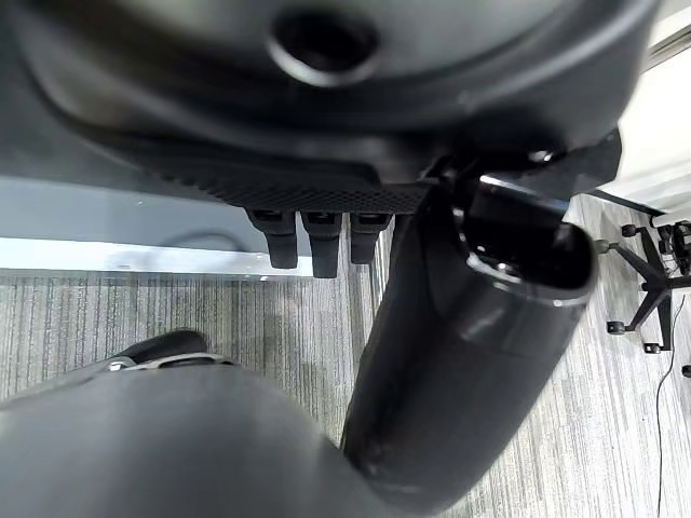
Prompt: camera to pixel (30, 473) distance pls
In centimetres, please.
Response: It's roughly 9.2 centimetres from the lens.

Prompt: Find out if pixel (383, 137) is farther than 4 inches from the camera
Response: No

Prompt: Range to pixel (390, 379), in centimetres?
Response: The depth is 7.7 centimetres.

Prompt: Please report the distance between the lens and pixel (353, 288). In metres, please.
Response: 0.787 metres, roughly.

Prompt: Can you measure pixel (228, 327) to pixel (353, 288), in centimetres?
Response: Around 29.4 centimetres, point to point.

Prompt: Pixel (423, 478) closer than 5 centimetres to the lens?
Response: No

